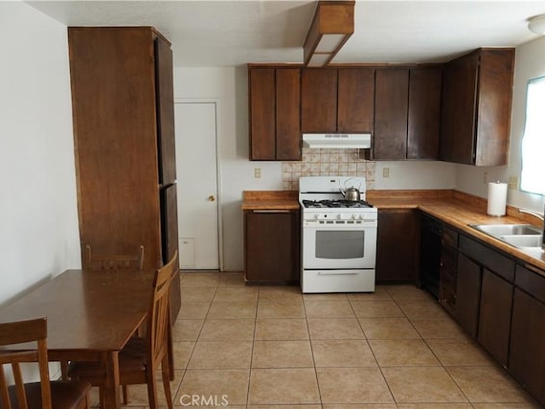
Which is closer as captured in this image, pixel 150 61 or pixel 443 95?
pixel 150 61

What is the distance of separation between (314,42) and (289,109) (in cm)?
169

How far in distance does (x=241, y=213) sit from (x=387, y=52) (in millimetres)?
2280

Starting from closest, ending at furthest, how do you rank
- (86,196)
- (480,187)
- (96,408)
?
1. (96,408)
2. (86,196)
3. (480,187)

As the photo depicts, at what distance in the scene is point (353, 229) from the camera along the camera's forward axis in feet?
14.1

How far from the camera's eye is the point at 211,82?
4.79 m

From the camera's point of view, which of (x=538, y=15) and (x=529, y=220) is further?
(x=529, y=220)

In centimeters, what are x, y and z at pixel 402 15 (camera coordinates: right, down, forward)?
(81, -117, 272)

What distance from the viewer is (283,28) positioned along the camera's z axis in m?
3.04

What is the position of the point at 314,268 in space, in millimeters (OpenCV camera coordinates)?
(416, 634, 4339)

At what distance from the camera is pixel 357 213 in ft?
14.0

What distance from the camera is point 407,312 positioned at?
3917 millimetres

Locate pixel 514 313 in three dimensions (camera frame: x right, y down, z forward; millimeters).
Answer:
(1478, 666, 2666)

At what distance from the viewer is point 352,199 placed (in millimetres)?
4674

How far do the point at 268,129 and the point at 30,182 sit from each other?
2.55 metres

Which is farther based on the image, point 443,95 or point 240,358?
point 443,95

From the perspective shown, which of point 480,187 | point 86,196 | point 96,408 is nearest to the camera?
point 96,408

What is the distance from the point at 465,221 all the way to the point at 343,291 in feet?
4.65

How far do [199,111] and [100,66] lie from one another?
1900mm

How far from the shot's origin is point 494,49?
12.1ft

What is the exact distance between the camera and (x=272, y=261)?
4563mm

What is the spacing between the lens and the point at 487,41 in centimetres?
347

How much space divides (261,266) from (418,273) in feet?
5.34
